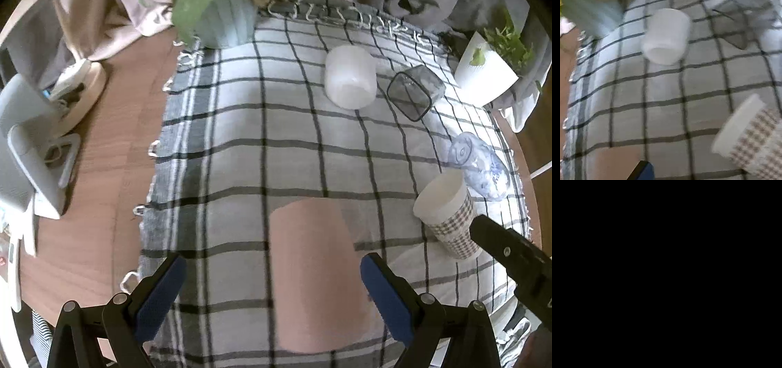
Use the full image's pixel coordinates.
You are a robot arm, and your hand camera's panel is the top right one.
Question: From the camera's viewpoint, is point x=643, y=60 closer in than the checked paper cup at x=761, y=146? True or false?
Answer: False.

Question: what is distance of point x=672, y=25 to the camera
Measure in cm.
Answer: 26.7

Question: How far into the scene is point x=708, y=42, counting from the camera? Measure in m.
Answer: 0.299

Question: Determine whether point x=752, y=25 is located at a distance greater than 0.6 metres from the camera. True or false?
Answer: False.

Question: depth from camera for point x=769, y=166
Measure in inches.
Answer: 5.6

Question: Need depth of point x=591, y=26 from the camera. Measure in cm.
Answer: 39.6

